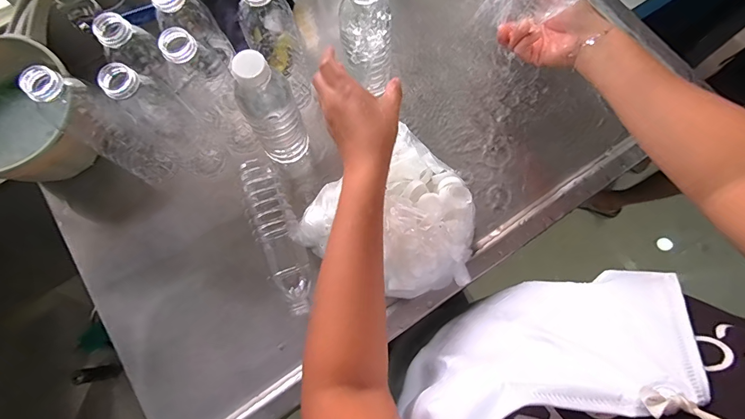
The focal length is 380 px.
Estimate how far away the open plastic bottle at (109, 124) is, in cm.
45.1
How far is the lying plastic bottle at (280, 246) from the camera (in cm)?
49.8
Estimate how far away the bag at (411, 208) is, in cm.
47.9
